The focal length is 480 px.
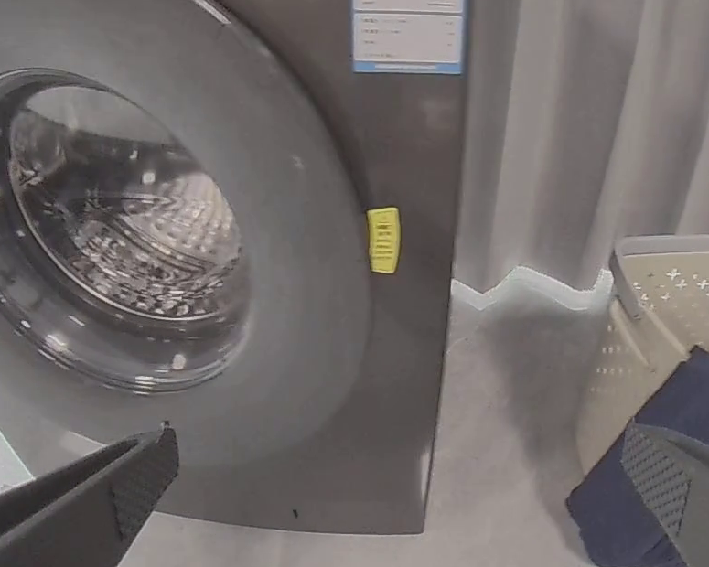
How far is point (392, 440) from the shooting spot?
0.48 metres

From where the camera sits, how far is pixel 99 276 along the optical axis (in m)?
0.50

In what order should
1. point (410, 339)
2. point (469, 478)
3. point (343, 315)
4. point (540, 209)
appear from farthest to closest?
point (540, 209), point (469, 478), point (410, 339), point (343, 315)

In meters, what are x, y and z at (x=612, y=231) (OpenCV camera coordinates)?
(0.543, -0.096, 0.921)

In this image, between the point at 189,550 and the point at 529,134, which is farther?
the point at 529,134

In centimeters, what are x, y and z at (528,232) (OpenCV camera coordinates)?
(39.0, -10.7, 102.9)

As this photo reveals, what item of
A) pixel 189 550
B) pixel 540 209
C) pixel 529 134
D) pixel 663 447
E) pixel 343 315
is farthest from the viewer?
pixel 540 209

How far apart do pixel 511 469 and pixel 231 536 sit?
0.42 m

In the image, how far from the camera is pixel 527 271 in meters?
1.09

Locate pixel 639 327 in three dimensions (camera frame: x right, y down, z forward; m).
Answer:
(0.315, 0.059, 0.486)

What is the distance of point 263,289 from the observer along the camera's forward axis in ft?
1.15

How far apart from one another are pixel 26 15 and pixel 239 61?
168 mm

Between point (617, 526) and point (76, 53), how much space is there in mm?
710

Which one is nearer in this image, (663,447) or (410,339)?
(663,447)

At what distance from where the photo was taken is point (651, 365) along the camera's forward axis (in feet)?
1.52

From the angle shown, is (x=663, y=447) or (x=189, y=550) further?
(x=189, y=550)

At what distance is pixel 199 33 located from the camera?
252mm

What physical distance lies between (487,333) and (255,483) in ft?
1.89

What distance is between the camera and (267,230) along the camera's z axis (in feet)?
1.04

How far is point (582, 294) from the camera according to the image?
1.03m

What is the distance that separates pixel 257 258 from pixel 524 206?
2.563ft

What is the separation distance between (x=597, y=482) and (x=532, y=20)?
72.0 cm

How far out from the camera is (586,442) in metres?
0.67
